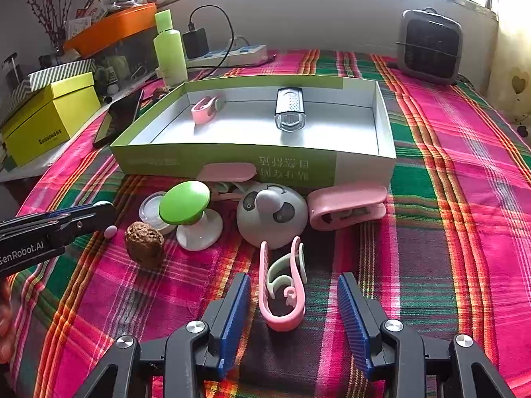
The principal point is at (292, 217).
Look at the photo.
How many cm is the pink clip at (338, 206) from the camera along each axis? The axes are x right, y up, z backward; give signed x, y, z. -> (2.6, 0.6, -13.3)
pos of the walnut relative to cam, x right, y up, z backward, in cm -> (-8.5, -1.4, -12.2)
